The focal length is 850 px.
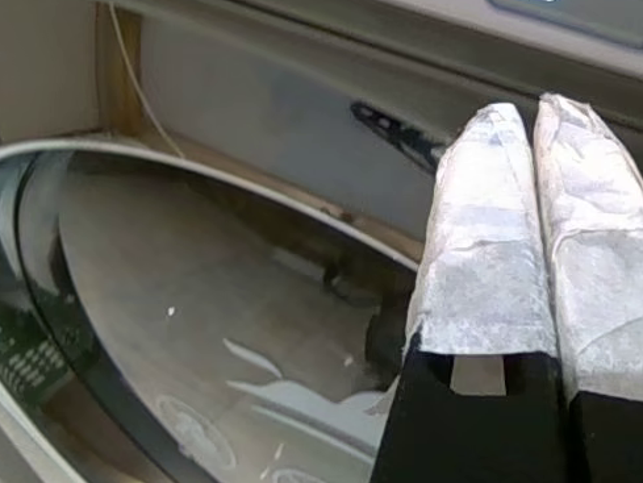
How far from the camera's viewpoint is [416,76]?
177 mm

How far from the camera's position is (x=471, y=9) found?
0.157m

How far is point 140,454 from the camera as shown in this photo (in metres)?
0.605

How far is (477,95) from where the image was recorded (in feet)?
0.565

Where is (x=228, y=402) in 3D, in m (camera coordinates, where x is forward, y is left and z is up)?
(0.440, 0.044, -0.078)

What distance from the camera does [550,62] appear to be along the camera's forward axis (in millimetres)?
157

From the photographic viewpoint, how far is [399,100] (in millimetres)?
185

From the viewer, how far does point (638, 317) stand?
0.288ft

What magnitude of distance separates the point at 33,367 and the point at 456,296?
19.32 inches

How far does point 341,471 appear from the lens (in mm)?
415

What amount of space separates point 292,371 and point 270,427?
0.055 meters

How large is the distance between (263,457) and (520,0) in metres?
0.352

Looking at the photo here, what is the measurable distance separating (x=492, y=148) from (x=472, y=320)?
1.49 inches

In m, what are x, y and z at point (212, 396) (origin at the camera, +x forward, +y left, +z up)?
(0.449, 0.052, -0.077)

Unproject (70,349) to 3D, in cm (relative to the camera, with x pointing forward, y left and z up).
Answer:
(54.0, 14.5, -6.2)

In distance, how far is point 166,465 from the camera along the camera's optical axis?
2.014 ft
